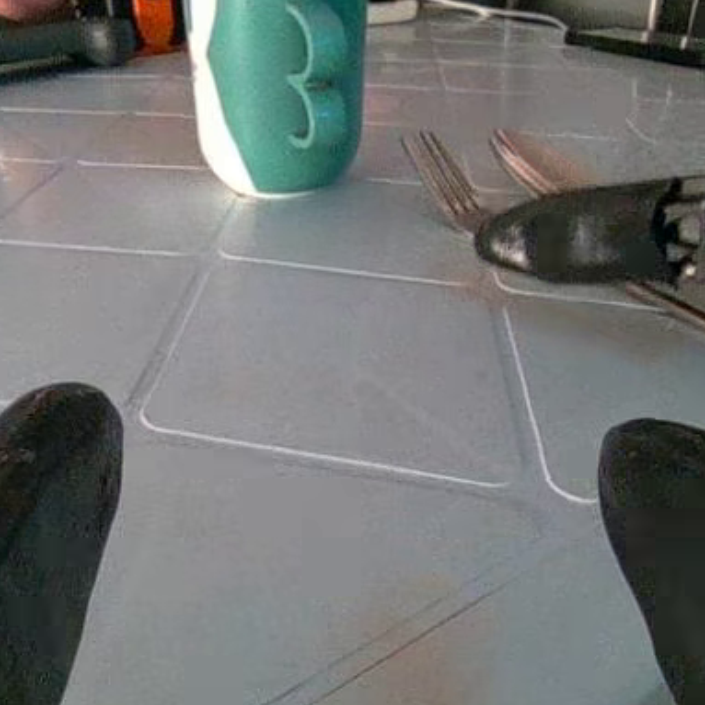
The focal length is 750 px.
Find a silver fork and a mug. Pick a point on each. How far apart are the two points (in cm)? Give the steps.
Silver fork: at (442, 177), depth ≈ 34.6 cm
Mug: at (275, 26), depth ≈ 28.9 cm
Gap across the image ≈ 8.6 cm
Depth gap = 34.6 − 28.9 = 5.7 cm
Distance = √(gap across the image² + depth gap²) = √(8.6² + 5.7²) = 10.3 cm
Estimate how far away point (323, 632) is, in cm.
14.0
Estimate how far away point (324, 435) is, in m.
0.192
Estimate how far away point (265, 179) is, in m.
0.331
